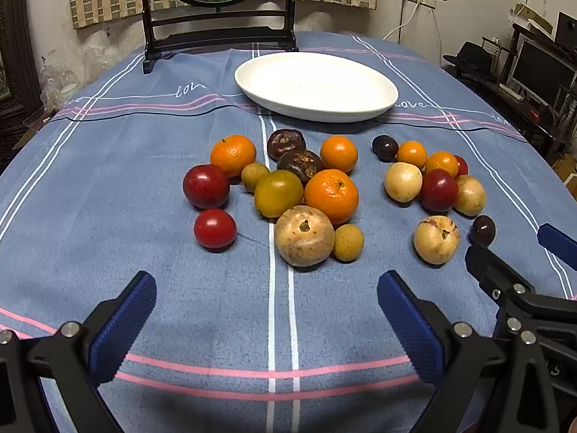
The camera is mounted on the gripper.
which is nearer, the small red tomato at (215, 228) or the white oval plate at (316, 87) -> The small red tomato.
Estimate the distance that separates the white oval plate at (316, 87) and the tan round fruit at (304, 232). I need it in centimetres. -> 31.6 centimetres.
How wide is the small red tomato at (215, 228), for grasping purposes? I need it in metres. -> 0.032 metres.
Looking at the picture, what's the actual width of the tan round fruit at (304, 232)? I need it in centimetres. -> 4.2 centimetres.
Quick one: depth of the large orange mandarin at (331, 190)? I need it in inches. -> 8.1 inches.
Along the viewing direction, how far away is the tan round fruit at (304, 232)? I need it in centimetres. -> 18.8 centimetres.
